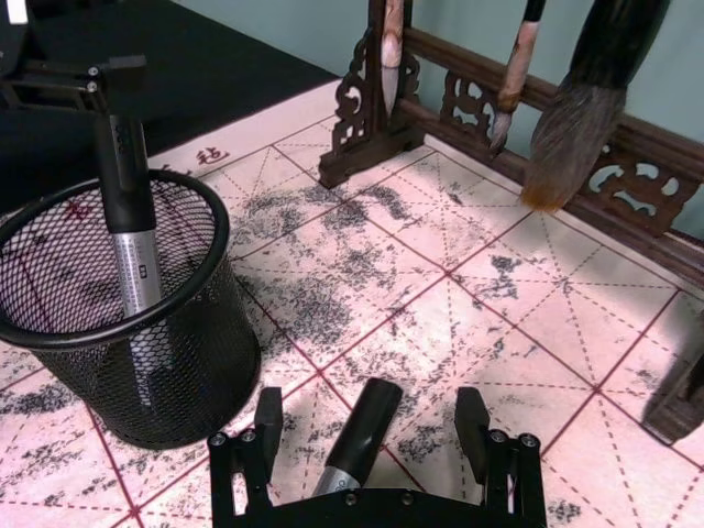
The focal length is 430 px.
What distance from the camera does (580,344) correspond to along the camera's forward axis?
23.4 cm

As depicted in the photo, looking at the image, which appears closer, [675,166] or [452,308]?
[675,166]

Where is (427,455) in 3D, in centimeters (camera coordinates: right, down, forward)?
(3.6, 8.8, 19.7)

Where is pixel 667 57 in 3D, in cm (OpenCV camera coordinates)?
(19.3, -12.6, 26.1)

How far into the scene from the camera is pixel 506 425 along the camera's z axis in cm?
20.5

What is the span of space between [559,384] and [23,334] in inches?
8.94

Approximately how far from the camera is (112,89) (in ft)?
0.757

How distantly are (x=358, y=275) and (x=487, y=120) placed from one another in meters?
0.119

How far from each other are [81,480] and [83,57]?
1.614ft

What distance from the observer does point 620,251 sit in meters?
0.280

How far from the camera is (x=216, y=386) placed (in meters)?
0.188

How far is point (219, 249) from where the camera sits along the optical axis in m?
0.153

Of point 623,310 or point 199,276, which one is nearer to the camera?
point 199,276

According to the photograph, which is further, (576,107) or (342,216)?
(342,216)

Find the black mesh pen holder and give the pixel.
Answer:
[187,363]

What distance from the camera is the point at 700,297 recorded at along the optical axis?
0.253 m

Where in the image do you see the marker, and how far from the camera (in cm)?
(356, 435), 18.7 cm

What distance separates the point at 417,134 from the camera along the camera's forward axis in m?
0.354

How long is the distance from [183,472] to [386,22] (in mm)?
257
